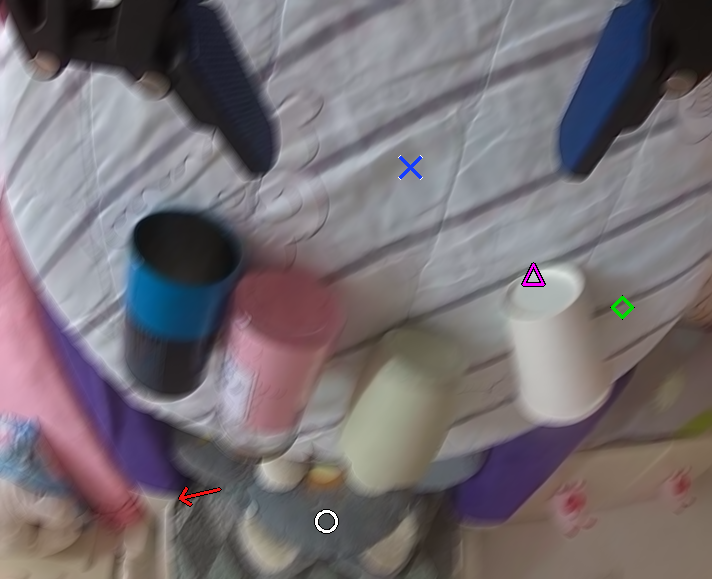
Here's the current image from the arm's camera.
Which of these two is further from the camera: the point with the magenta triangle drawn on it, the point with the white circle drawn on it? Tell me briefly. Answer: Farther: the point with the white circle drawn on it
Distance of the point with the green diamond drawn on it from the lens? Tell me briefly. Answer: Approximately 28.6 cm.
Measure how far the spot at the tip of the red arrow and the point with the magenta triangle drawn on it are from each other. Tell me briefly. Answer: Around 89.4 cm.
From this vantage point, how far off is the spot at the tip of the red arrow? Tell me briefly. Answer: Depth: 81.8 cm.
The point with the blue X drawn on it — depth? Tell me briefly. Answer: Looks like 22.4 cm.
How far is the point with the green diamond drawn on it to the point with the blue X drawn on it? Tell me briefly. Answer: Best guess: 20.4 cm.
